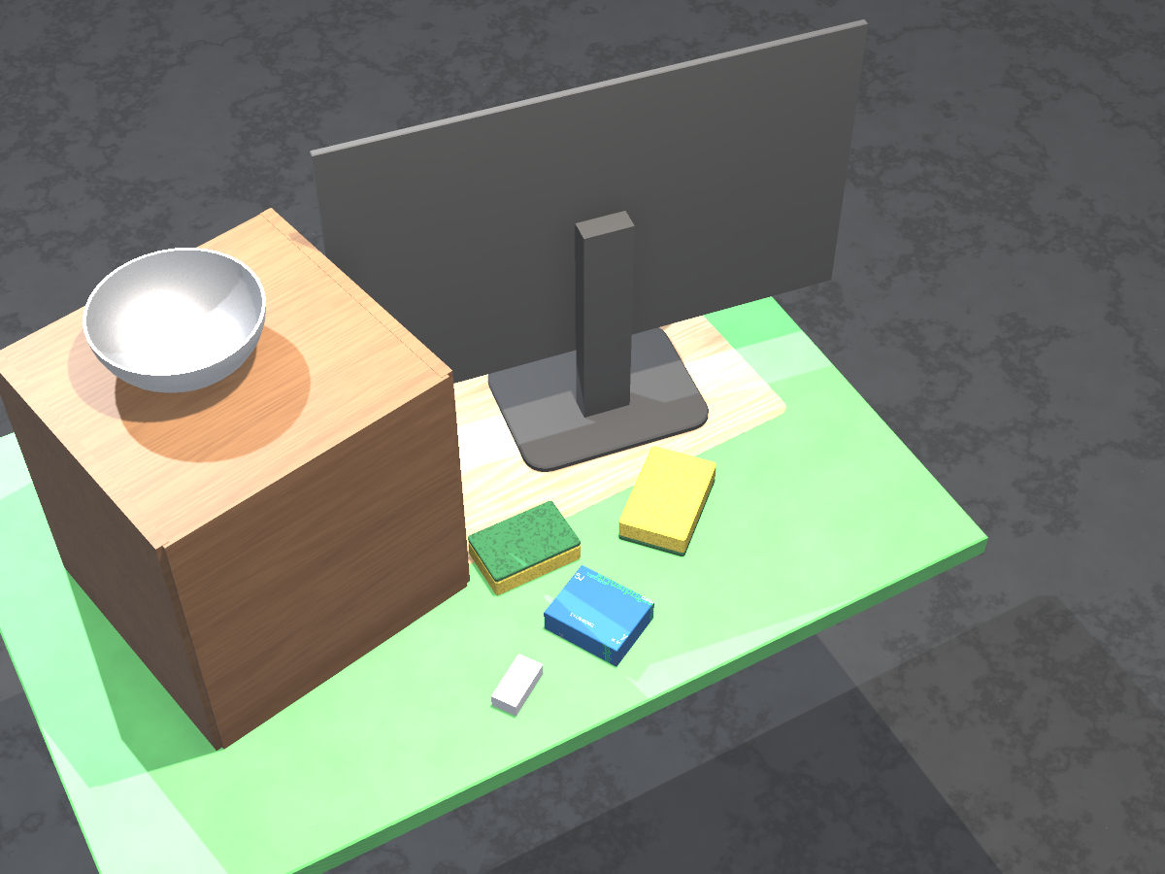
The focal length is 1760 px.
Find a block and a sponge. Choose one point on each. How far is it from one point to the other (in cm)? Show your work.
Block: pixel (516, 685), depth ≈ 173.4 cm
Sponge: pixel (524, 547), depth ≈ 183.2 cm
Difference in the image plane ≈ 13.0 cm
Depth difference = 183.2 - 173.4 = 9.8 cm
Straight-line distance = √(difference in the image plane² + depth difference²) = √(13.0² + 9.8²) = 16.3 cm
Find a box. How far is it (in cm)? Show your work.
Location: (599, 615)
Opposite edges: (559, 594), (639, 636)
Span in the image = √((639 - 559)² + (636 - 594)²) = 90 px
True span ≈ 9.3 cm
Distance from the camera = focal length × true span / span in the image = 1760 × 9.3 / 90 = 181.9 cm
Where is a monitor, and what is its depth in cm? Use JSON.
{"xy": [601, 230], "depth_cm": 178.2}
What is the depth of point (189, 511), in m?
1.49
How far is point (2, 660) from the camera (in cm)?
285.6
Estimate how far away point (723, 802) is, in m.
2.68
